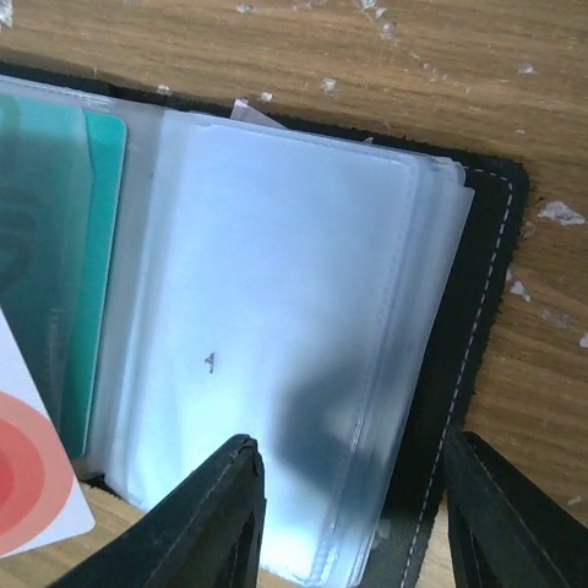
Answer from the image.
Relative to the gripper, the teal credit card is on the left.
The vertical component of the teal credit card's offset from the gripper axis, in the wrist image, is 5 cm up.
By my estimate, the teal credit card is 11 cm from the camera.
